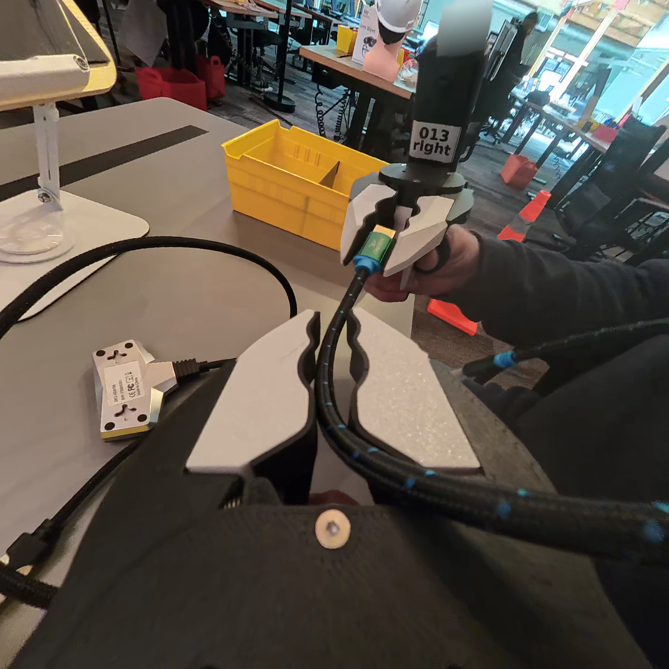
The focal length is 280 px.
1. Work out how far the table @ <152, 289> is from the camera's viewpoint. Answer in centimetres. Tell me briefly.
The table @ <152, 289> has a depth from the camera of 34.8 centimetres.
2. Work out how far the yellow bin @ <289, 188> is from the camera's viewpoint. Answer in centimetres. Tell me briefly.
The yellow bin @ <289, 188> has a depth from the camera of 43.6 centimetres.
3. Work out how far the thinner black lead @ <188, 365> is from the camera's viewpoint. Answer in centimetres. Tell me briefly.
The thinner black lead @ <188, 365> has a depth from the camera of 28.0 centimetres.
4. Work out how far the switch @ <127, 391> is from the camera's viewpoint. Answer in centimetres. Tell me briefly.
The switch @ <127, 391> has a depth from the camera of 24.8 centimetres.
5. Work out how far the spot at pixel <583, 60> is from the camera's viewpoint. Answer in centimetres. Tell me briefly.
The spot at pixel <583, 60> has a depth from the camera of 462.6 centimetres.
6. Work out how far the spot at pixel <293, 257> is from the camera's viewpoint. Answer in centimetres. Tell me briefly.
The spot at pixel <293, 257> has a depth from the camera of 46.2 centimetres.
